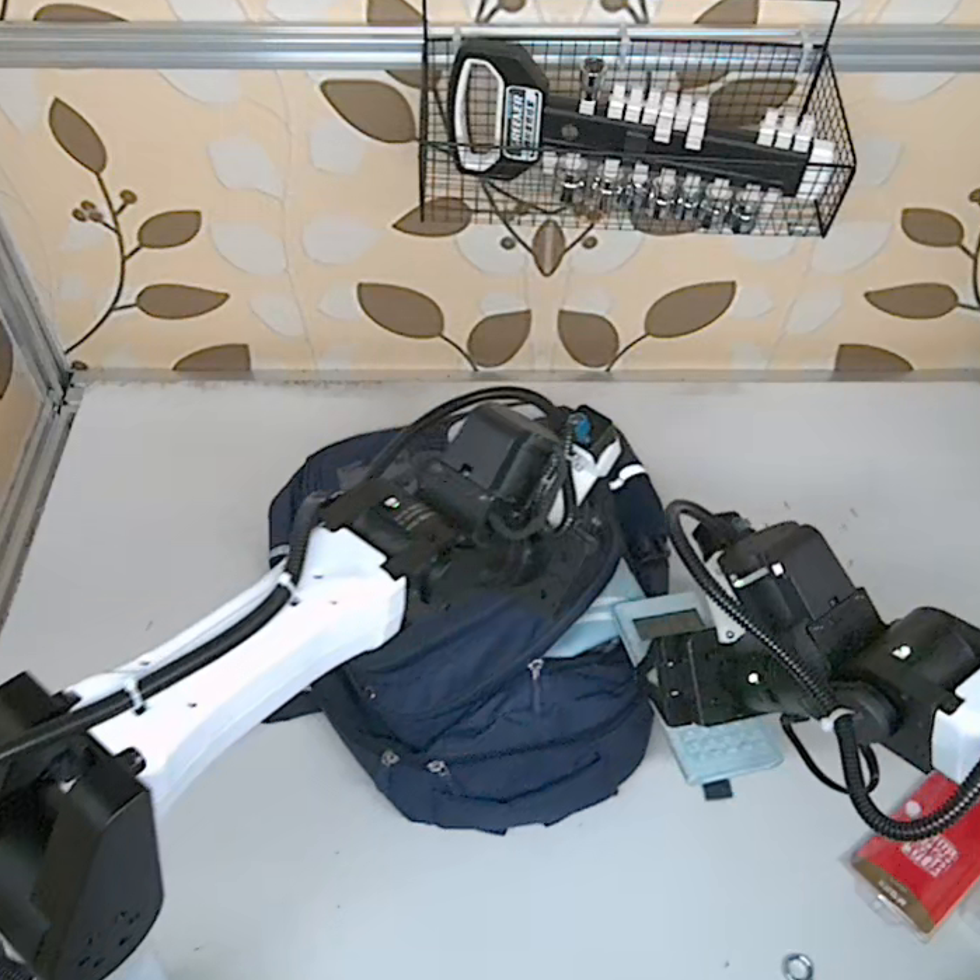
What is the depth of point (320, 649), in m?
0.534
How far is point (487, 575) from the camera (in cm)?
66.5
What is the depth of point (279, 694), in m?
0.523
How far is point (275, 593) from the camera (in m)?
0.528
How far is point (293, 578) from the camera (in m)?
0.535
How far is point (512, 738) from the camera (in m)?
0.830
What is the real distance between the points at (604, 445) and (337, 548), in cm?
24.4
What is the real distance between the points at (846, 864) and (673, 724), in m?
0.251
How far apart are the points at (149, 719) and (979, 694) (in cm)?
42.3
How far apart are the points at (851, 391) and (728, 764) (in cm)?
61.0
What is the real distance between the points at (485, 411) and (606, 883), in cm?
45.1
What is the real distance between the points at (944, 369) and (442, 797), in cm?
83.4
